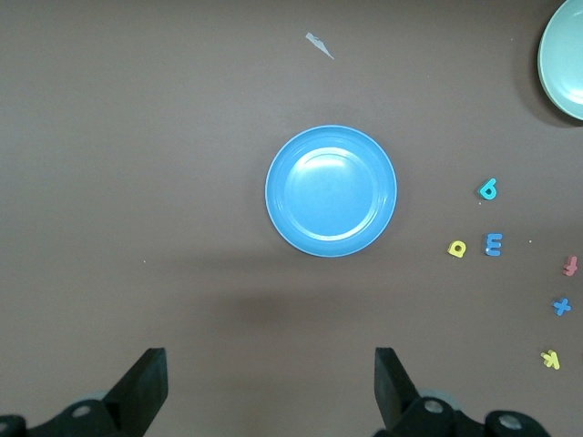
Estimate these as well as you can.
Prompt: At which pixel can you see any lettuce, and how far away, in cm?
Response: No lettuce in this image

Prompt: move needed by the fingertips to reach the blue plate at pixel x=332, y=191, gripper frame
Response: Right by 6.8 centimetres, up by 7.6 centimetres, forward by 38.9 centimetres

